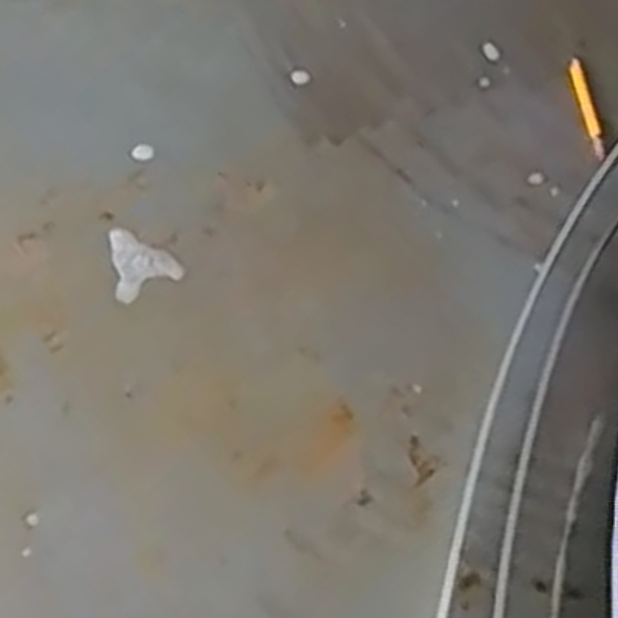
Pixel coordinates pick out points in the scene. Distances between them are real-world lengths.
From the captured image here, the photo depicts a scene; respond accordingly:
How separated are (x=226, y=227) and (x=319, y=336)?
0.10 m

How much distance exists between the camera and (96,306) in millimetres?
739

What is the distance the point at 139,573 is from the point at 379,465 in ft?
0.49

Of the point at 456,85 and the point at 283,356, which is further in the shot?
the point at 456,85

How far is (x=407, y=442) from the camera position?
0.70 meters

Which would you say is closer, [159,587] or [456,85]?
[159,587]

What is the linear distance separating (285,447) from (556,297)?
189 millimetres

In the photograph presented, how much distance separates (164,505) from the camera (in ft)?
2.21

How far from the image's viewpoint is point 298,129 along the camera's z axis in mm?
809

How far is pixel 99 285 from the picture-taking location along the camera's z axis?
2.450ft

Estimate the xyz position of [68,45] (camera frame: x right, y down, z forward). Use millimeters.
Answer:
(-179, -196, 848)

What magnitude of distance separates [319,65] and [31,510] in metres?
0.38

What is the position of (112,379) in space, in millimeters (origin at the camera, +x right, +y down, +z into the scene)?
(-120, 42, 713)

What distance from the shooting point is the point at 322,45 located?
0.85 meters

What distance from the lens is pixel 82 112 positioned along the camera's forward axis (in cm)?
81.7

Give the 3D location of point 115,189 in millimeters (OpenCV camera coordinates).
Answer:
(-132, -81, 785)

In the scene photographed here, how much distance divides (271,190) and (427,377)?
0.549 ft

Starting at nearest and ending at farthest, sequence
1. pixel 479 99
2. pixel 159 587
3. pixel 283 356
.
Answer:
1. pixel 159 587
2. pixel 283 356
3. pixel 479 99

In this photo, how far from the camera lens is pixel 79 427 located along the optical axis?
2.294ft

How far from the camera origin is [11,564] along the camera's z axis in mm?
654

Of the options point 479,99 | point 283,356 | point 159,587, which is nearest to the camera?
point 159,587

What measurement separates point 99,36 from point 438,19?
0.25 metres
